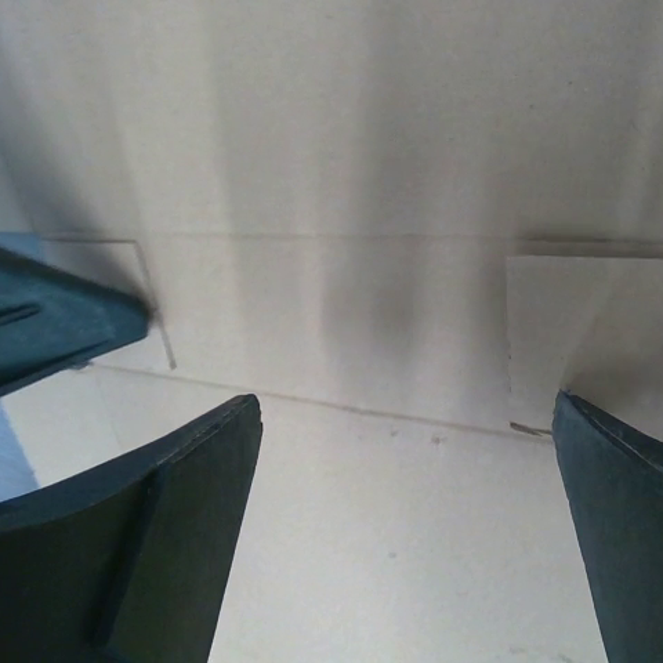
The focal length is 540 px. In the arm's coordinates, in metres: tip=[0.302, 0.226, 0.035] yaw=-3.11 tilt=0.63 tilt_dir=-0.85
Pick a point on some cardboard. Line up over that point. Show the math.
Cardboard: pixel (645, 337)
Going straight down, the gripper lands at: (433, 369)
Gap right in the picture ~ 0.058 m
Gap up in the picture ~ 0.021 m
Picture right, in the arm's axes = (cos(yaw), sin(yaw)) = (cos(-3.11), sin(-3.11)) = (-1.000, -0.032)
Picture up, in the arm's axes = (-sin(yaw), cos(yaw)) = (0.032, -1.000)
Move = gap right * picture right + gap up * picture up = 0.058 * (-1.000, -0.032) + 0.021 * (0.032, -1.000) = (-0.057, -0.023) m
New position = tip + move = (0.302, 0.226) + (-0.057, -0.023) = (0.245, 0.203) m
Distance to move = sqrt((-0.057)**2 + (-0.023)**2) = 0.061 m
Already lined up (within 0.02 m)? 0.061 >= 0.02, so no
